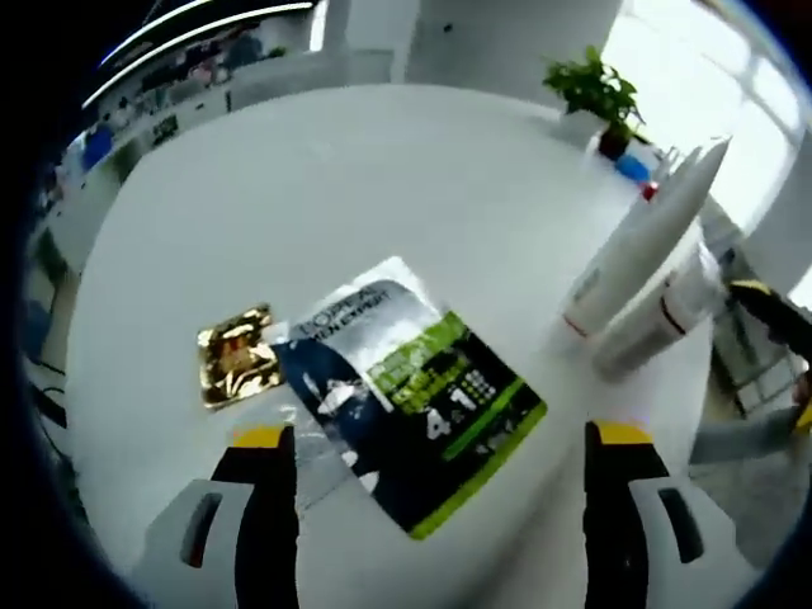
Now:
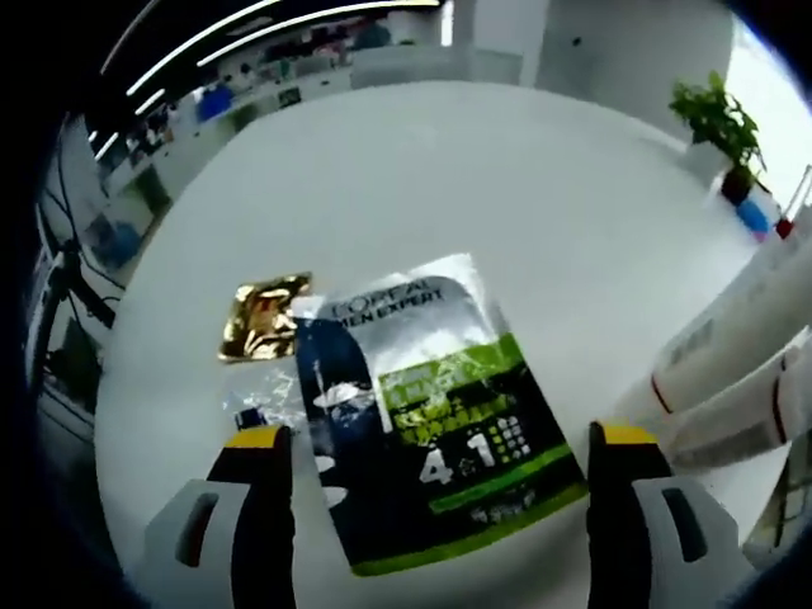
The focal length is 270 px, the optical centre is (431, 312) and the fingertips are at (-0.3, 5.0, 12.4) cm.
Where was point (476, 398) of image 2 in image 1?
[444, 364]
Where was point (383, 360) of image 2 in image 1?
[364, 357]
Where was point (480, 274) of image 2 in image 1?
[413, 272]
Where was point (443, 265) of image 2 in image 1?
[381, 270]
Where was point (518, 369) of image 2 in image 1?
[465, 334]
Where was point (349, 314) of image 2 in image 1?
[317, 329]
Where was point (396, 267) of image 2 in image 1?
[338, 279]
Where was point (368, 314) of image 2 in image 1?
[334, 325]
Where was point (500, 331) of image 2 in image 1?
[443, 311]
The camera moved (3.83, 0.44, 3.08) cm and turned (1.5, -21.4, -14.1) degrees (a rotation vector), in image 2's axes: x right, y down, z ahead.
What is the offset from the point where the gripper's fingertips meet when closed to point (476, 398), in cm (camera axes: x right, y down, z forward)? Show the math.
Same point in image 1: (444, 364)
Lens distortion: small
Without the rotation = (444, 364) rotated by (-1.5, 21.4, 14.1) degrees = (535, 391)
Shift in x = 535 - 476 = 59 px
Pixels from centre = 535 - 431 = 104 px
Depth = (focal length * move right - pixels from centre * move ahead) / shift = (270 * 3.83 - 104 * 3.08) / 59 = (1034.1 - 320.32) / 59 = 713.78 / 59 = 12.1 cm
Right of the camera ≈ 2.1 cm
Down from the camera ≈ 4.0 cm
Offset = (right, down, depth) - fingertips = (2.1, 4.0, 12.1) - (-0.3, 5.0, 12.4) = (2.4, -1.0, -0.3) cm
Would the fingertips close on that exact spot? maybe
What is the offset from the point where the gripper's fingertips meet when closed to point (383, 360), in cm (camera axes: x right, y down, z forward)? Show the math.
Same point in image 1: (364, 357)
Lens distortion: small
Without the rotation = (364, 357) rotated by (-1.5, 21.4, 14.1) degrees = (456, 358)
Shift in x = 456 - 383 = 73 px
Pixels from centre = 456 - 431 = 25 px
Depth = (focal length * move right - pixels from centre * move ahead) / shift = (270 * 3.83 - 25 * 3.08) / 73 = (1034.1 - 77) / 73 = 957.1 / 73 = 13.1 cm
Right of the camera = (x - centre x) * depth / focal length = (383 - 431) * 13.1 / 270 = -2.3 cm
Down from the camera = (y - centre y) * depth / focal length = (360 - 312) * 13.1 / 270 = 2.3 cm
Offset = (right, down, depth) - fingertips = (-2.3, 2.3, 13.1) - (-0.3, 5.0, 12.4) = (-2.0, -2.7, 0.7) cm
Would the fingertips close on that exact spot? no
